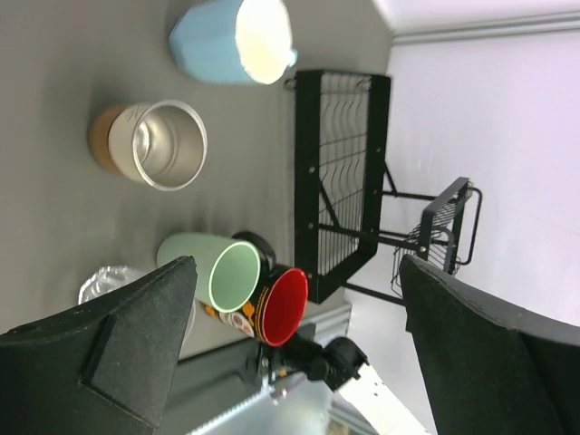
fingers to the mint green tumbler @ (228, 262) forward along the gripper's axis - 6 in.
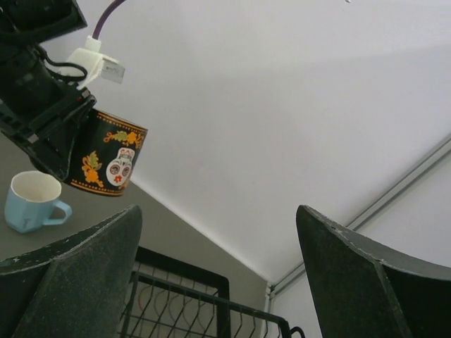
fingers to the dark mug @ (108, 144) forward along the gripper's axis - 7 in.
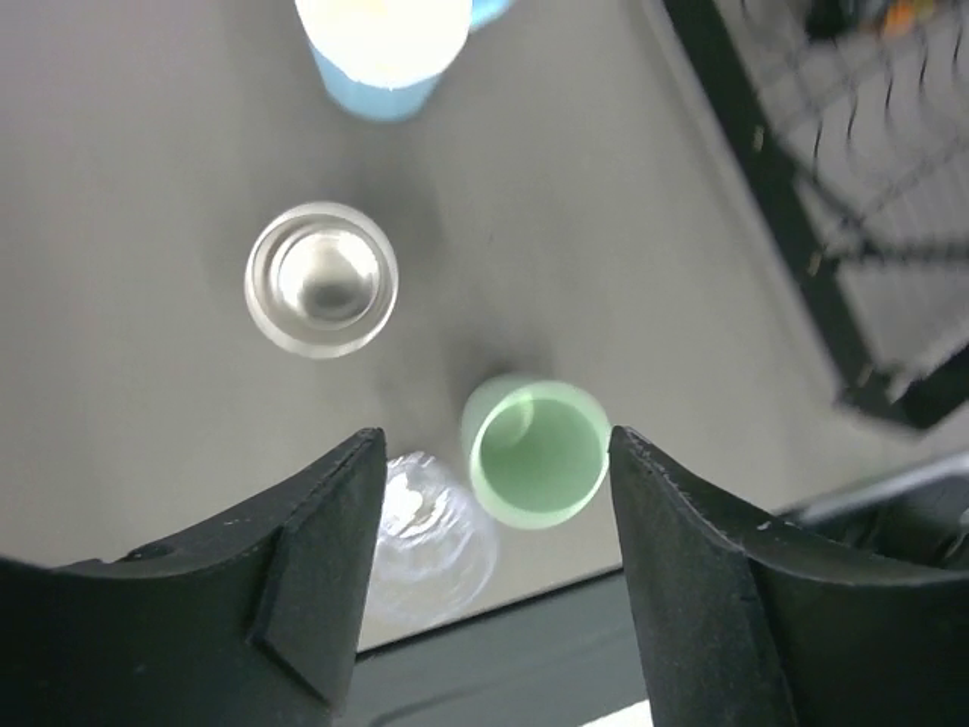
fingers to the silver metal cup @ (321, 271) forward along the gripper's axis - 8 in.
